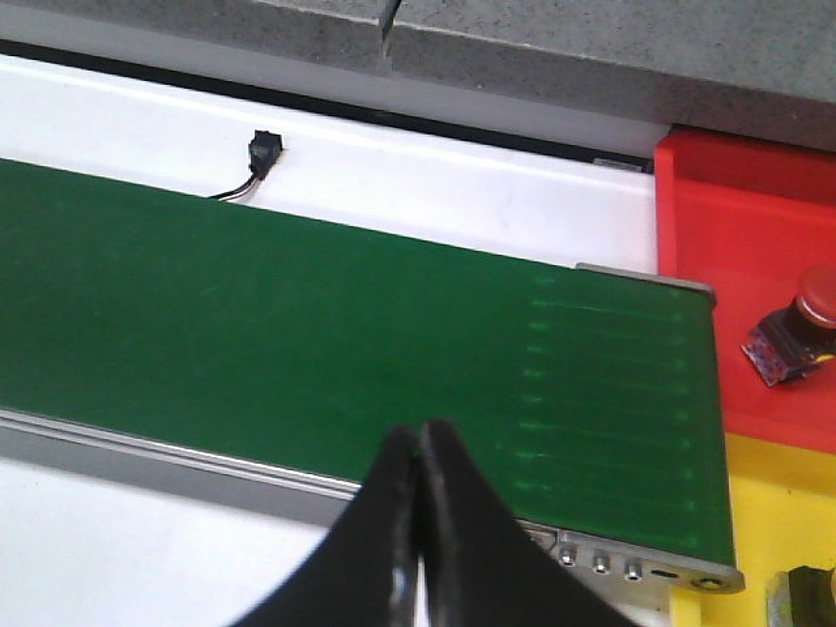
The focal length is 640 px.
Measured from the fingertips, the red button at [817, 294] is 33 centimeters away.
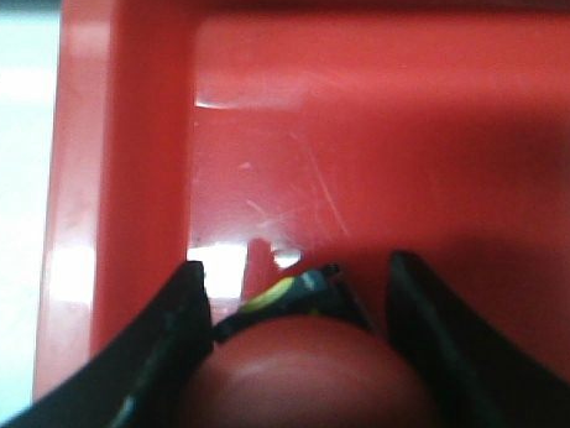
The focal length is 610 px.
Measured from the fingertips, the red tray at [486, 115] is 8 centimeters away.
